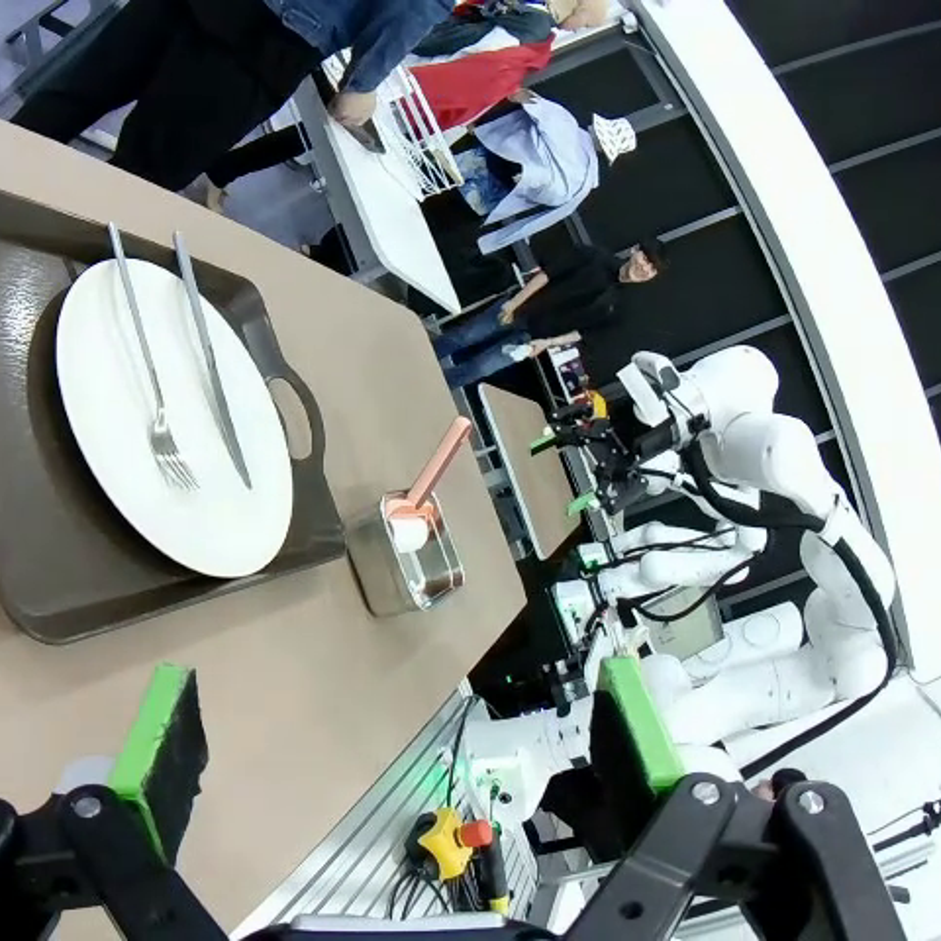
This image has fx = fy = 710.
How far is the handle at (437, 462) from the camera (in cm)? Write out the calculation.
True span ≈ 10.9 cm
Edge pixels: (410, 506), (465, 421)
Span in pixels = √((465 - 410)² + (506 - 421)²) = 101 px
Distance = focal length × true span / span in pixels = 710 × 10.9 / 101 = 76.6 cm
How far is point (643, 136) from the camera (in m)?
4.643
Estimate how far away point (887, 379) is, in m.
3.922
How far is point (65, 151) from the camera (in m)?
0.503
